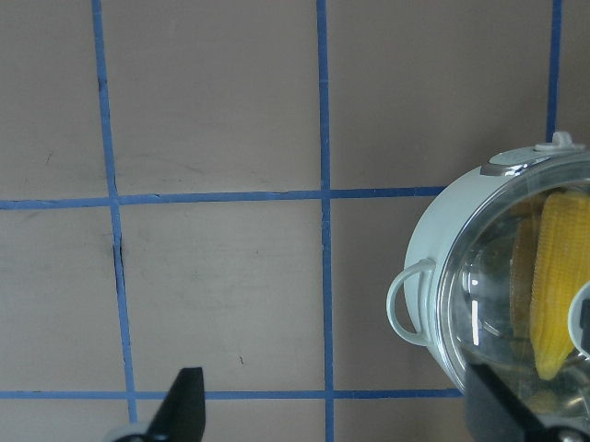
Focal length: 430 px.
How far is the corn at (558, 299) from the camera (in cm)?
41.2
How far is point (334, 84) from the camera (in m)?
0.46
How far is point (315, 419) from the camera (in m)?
0.51
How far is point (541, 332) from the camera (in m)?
0.40
